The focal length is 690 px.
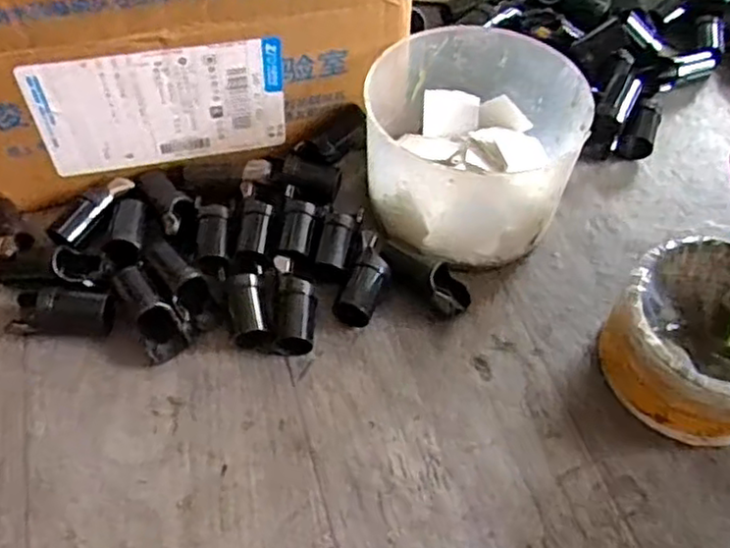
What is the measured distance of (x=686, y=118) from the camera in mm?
455

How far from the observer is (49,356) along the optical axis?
0.351m

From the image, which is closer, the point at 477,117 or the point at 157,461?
the point at 157,461

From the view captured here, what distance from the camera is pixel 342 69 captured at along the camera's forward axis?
1.251 ft

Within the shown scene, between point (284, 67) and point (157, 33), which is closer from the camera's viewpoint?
point (157, 33)

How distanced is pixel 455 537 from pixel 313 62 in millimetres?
249

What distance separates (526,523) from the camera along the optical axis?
0.303 m

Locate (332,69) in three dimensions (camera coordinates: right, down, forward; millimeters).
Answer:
(-18, -112, 380)

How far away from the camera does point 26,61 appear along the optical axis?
0.327 m

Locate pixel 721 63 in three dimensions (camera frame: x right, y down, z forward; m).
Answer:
(0.247, -0.146, 0.479)

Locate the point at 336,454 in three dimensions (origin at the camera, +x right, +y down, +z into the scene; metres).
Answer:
(-0.013, 0.084, 0.321)

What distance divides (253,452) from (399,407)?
72 millimetres

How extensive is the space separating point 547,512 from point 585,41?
0.302 m

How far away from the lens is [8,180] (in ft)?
1.246

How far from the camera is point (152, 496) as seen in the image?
30.8 cm

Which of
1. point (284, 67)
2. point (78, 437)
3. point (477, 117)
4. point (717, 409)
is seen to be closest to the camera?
point (717, 409)

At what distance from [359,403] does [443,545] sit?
0.248 ft

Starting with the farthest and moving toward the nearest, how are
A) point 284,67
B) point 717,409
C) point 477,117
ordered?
point 477,117, point 284,67, point 717,409

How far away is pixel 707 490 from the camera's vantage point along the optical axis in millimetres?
311

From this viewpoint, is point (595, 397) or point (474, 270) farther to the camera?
point (474, 270)

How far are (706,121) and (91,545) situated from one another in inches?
17.07

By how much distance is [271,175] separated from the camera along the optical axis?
395mm

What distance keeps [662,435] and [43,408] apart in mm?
296
